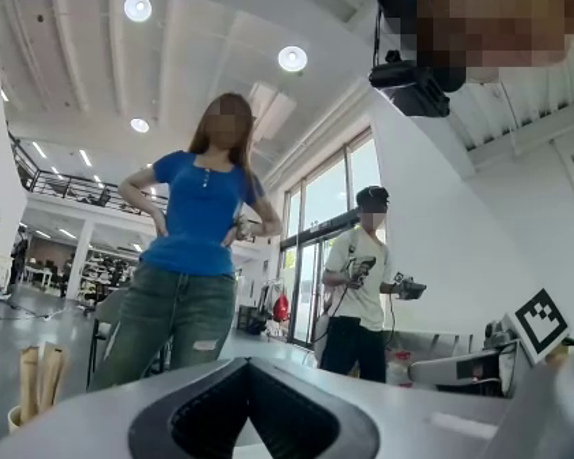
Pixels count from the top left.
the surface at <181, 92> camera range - 495 centimetres
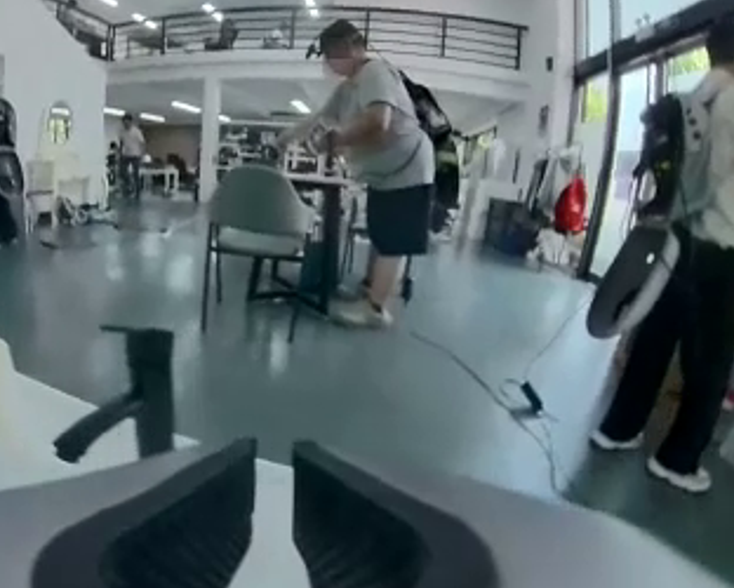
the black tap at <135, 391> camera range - 26 centimetres
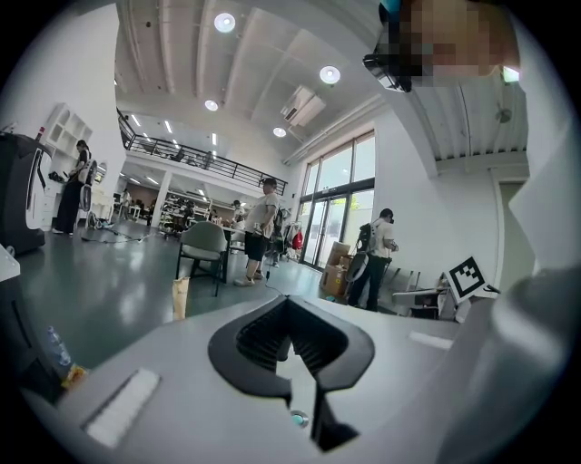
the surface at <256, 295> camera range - 164 centimetres
